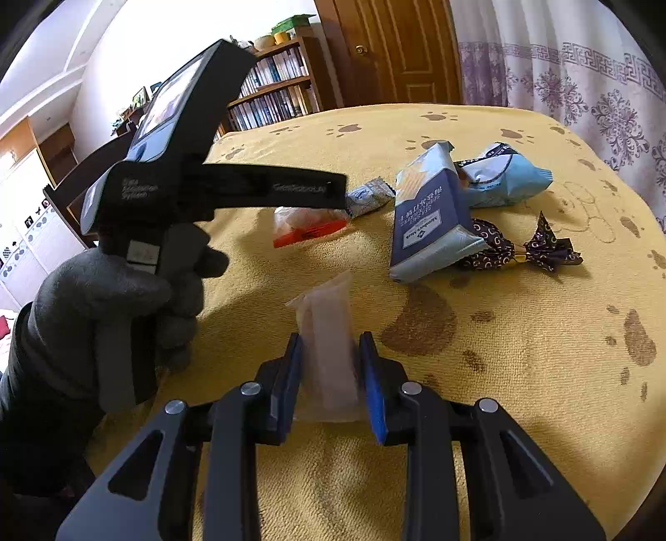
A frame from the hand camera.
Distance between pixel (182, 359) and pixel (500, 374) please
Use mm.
174 millimetres.
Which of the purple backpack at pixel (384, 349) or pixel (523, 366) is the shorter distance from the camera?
No purple backpack visible.
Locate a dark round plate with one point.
Dark round plate not found.
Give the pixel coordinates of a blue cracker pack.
(429, 220)
